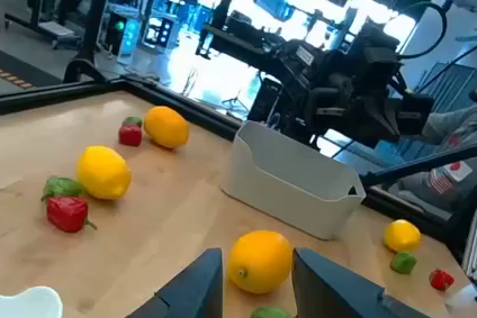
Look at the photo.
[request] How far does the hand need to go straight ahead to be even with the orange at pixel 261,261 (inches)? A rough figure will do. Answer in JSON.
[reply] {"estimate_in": 7}
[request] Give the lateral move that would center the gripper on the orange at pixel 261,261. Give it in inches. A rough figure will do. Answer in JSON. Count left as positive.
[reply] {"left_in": -1}
